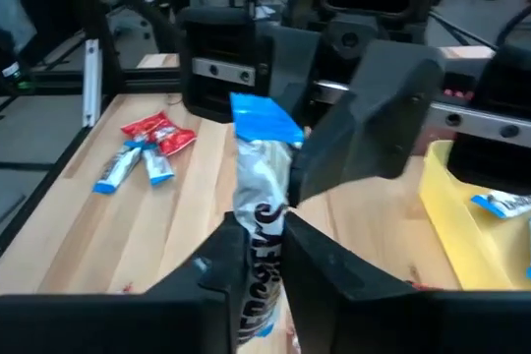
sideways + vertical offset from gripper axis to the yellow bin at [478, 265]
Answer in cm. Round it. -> 20 cm to the right / 11 cm down.
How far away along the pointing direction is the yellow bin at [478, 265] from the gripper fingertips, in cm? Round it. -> About 13 cm.
